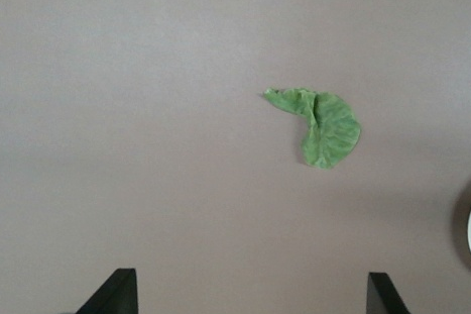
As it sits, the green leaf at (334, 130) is 1.6cm tall.
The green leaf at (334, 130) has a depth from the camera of 55.8cm.
